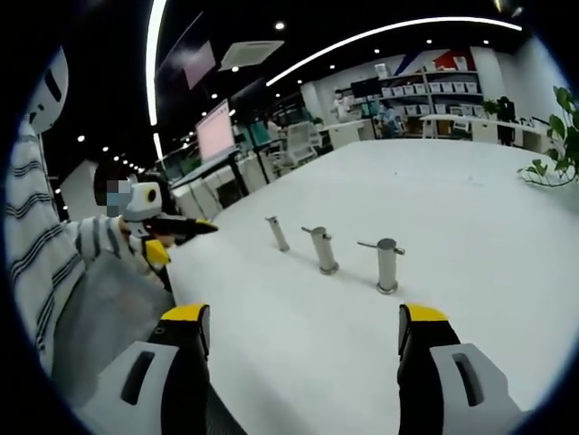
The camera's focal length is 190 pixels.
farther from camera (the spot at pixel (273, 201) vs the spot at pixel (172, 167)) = the spot at pixel (172, 167)
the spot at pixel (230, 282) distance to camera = 293 mm
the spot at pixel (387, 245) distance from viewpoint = 170 mm
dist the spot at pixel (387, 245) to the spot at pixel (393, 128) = 4330 mm
